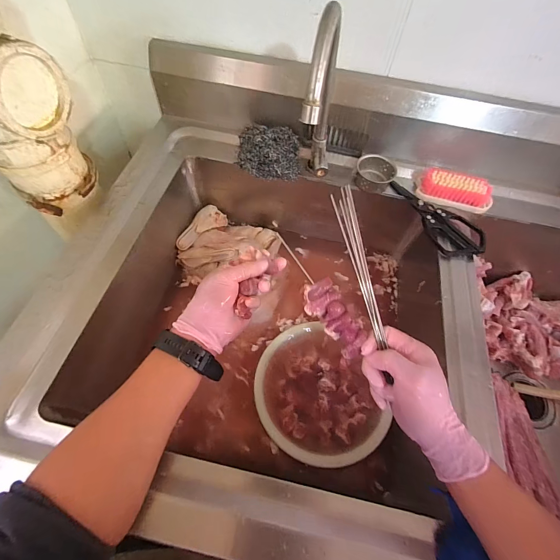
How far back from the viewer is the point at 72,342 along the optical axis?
407 millimetres

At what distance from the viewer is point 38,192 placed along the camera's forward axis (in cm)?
48.5

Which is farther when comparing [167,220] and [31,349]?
[167,220]

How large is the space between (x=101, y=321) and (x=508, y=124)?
75.2cm

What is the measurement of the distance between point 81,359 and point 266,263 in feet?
0.969

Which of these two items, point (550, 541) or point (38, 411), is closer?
point (550, 541)

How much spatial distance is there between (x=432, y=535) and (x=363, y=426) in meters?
0.215

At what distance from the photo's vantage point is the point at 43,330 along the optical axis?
1.318 ft

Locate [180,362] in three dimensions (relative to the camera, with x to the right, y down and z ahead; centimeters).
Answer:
(-11.1, 9.2, 34.0)

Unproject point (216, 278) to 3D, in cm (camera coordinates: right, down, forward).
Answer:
(-7.9, -0.2, 38.0)

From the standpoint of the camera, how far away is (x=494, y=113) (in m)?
0.533

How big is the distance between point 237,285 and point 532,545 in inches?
14.78

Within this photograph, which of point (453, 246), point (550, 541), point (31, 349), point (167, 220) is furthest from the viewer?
point (167, 220)

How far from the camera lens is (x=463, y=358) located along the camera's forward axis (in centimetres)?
43.0

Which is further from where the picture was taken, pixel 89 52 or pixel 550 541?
pixel 89 52

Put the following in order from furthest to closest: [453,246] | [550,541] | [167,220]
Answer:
1. [167,220]
2. [453,246]
3. [550,541]

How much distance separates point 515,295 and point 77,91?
1.056 meters

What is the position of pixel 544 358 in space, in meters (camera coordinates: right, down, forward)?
(0.592, 0.175, 0.682)

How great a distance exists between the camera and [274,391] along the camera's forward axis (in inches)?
22.35

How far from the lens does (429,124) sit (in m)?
0.571

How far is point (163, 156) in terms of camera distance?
1.967 ft

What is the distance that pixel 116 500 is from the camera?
28.5 centimetres

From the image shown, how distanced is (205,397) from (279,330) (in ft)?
0.617
